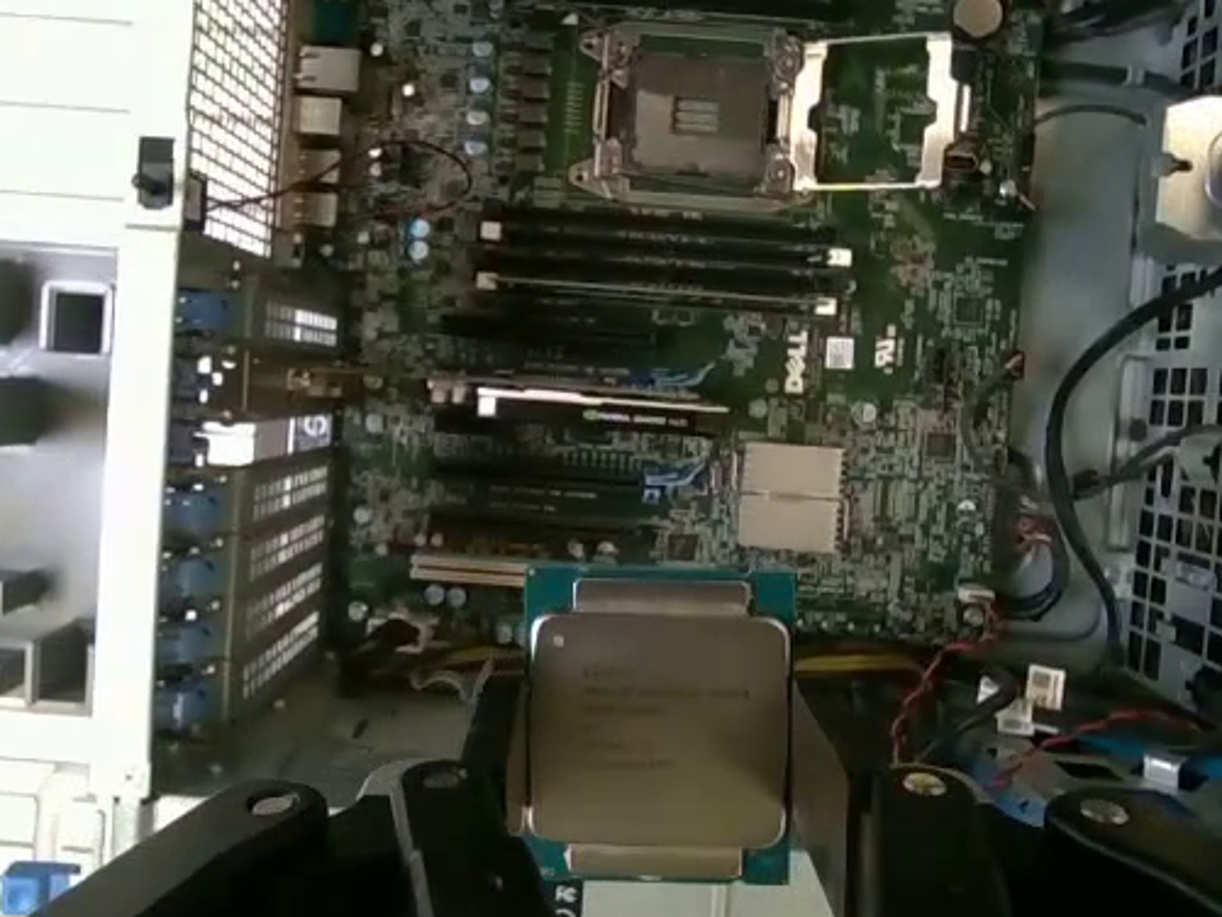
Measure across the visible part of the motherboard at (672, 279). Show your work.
Real size ≈ 30.0 cm
Endpoints: (308, 260), (1017, 298)
Size in pixels = √((1017 − 308)² + (298 − 260)²) = 710 px
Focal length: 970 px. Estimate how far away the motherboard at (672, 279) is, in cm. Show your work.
Distance = focal length × real size ÷ size in pixels = 970 × 30.0 ÷ 710 = 41.0 cm
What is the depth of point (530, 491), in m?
0.412
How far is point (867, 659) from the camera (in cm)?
35.6
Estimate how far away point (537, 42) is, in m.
0.401
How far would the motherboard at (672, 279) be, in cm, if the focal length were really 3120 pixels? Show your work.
Distance = focal length × real size ÷ size in pixels = 3120 × 30.0 ÷ 710 = 131.8 cm
